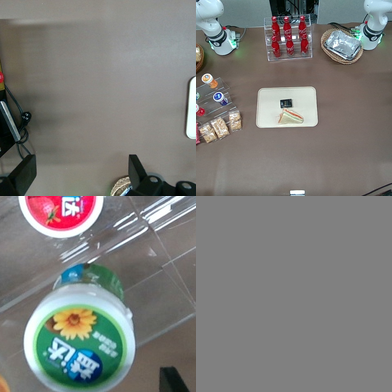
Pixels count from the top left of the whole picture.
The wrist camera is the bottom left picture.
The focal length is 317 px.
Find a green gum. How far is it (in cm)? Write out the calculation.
Position in the image: (79, 339)
Opposite edges: (41, 302), (131, 367)
Span in pixels = sqrt((131 - 41)^2 + (367 - 302)^2) = 111 px
True span: about 5.5 cm
Depth = focal length * true span / span in pixels = 317 * 5.5 / 111 = 15.7 cm
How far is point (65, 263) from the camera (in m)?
0.379
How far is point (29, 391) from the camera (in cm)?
25.7
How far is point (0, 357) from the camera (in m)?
0.257
